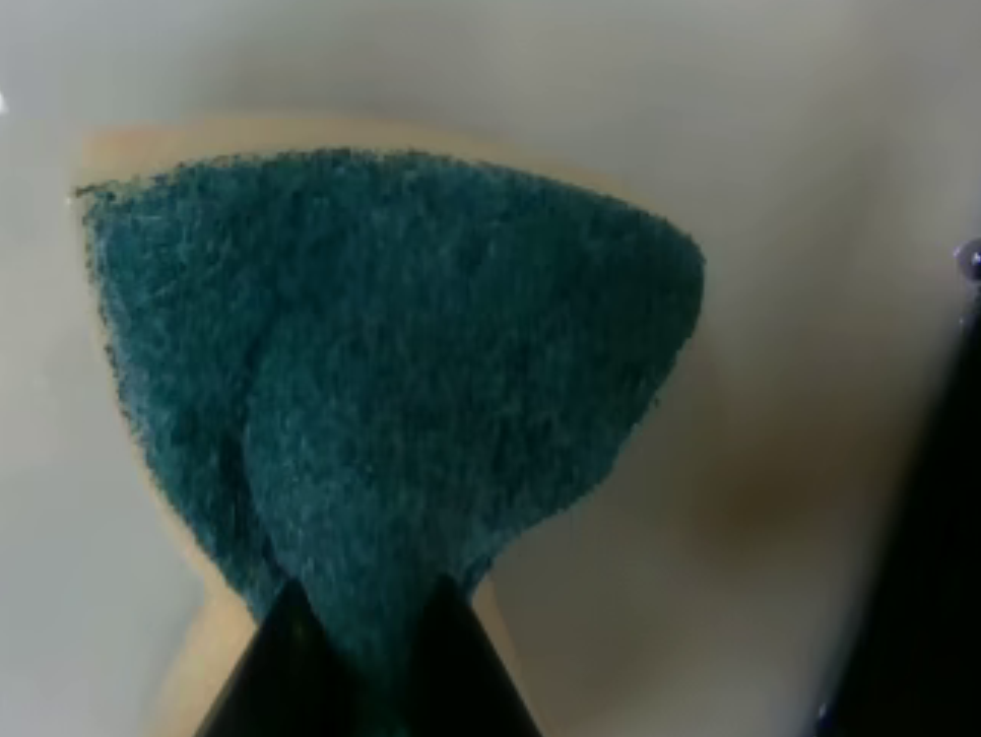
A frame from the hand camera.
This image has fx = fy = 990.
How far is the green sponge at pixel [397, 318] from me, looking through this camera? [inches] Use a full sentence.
From the lens, the green sponge at pixel [397, 318] is about 4in away.
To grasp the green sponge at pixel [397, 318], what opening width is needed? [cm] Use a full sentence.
Edge to edge, the green sponge at pixel [397, 318] spans 5cm.
